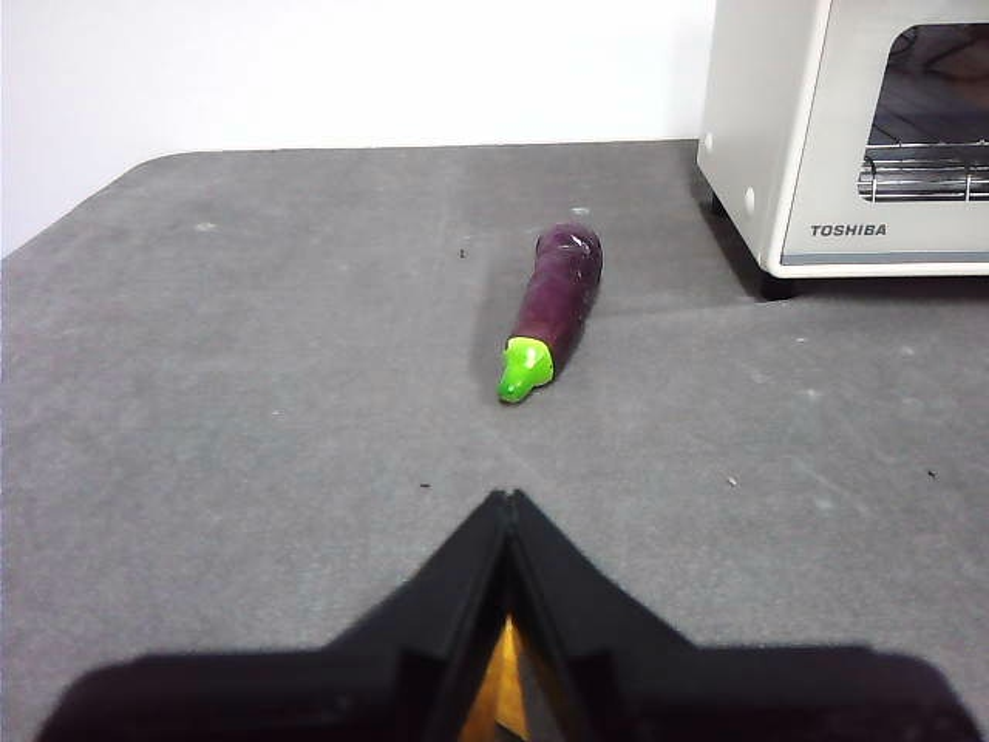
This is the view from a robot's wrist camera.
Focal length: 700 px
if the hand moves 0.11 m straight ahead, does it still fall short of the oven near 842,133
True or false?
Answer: true
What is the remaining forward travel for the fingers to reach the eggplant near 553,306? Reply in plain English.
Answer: The axial distance from the jaws to the eggplant near 553,306 is 0.265 m.
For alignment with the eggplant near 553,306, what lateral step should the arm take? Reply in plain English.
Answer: With respect to the gripper tips, the lateral displacement of the eggplant near 553,306 is 0.025 m right.
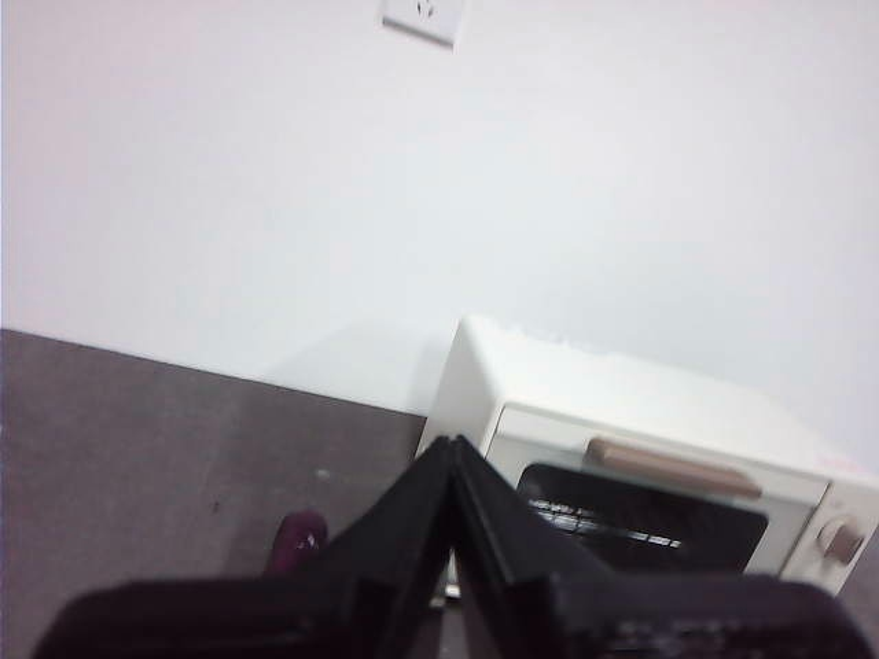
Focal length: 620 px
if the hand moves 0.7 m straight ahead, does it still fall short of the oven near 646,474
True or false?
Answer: false
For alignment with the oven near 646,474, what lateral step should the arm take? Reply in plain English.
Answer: With respect to the gripper tips, the lateral displacement of the oven near 646,474 is 0.143 m right.
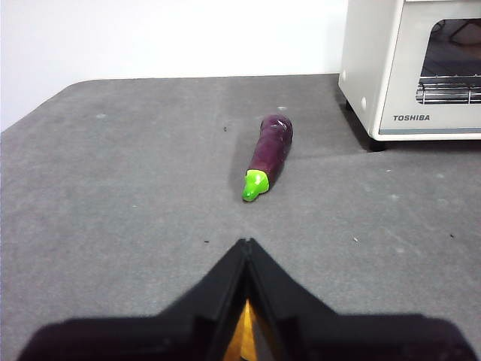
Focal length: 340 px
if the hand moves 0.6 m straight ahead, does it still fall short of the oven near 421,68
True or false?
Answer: false
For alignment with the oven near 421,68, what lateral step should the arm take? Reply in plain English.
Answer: With respect to the gripper tips, the lateral displacement of the oven near 421,68 is 0.185 m right.
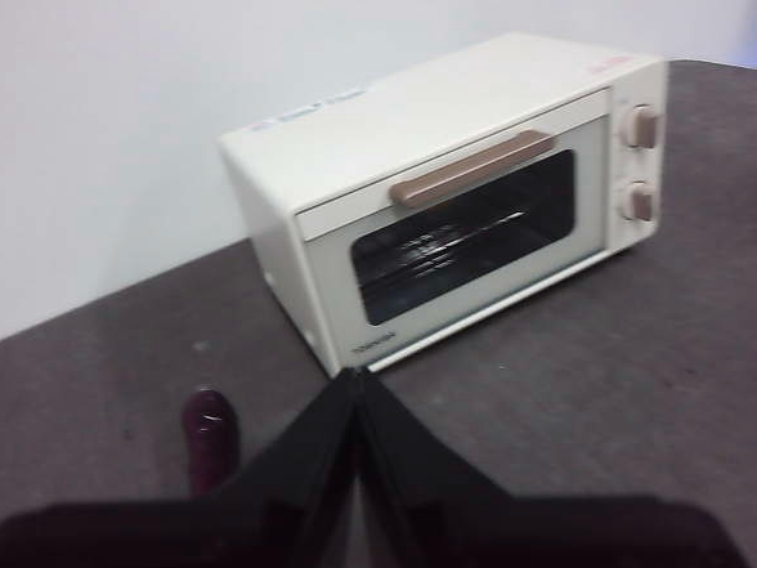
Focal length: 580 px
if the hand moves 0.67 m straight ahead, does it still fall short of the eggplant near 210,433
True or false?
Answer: false
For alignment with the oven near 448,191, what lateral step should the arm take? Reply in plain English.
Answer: With respect to the gripper tips, the lateral displacement of the oven near 448,191 is 0.068 m right.
